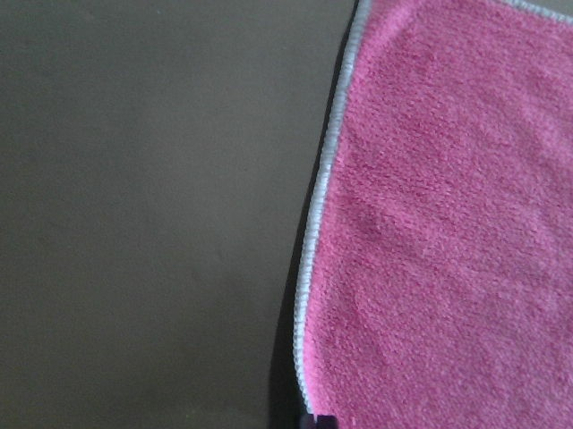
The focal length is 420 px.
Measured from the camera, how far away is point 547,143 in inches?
7.78

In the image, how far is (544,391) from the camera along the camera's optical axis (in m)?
0.182

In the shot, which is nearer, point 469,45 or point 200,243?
point 200,243

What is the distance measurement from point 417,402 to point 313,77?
0.151 m

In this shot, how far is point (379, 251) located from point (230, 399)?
0.290 feet

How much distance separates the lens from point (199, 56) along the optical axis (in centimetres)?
18.9

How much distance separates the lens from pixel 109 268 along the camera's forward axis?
17.3cm

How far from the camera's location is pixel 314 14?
19.8 centimetres

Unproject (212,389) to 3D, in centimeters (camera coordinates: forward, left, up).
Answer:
(17.1, 3.1, -7.1)

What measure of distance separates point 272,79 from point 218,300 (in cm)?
10.2

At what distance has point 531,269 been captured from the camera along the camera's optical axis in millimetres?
189

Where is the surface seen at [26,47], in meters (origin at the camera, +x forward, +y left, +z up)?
(0.182, 0.114, 0.074)

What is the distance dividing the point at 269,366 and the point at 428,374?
0.068 metres

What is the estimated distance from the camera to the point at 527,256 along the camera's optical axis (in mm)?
189

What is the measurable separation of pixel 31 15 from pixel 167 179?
9.6 cm

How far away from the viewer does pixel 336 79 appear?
19.5 cm

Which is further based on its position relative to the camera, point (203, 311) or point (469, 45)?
point (469, 45)

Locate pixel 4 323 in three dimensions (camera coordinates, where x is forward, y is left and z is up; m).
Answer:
(0.167, 0.113, -0.043)

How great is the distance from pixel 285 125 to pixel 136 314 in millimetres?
104

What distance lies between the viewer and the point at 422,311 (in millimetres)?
181

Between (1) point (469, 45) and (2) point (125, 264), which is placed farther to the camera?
(1) point (469, 45)
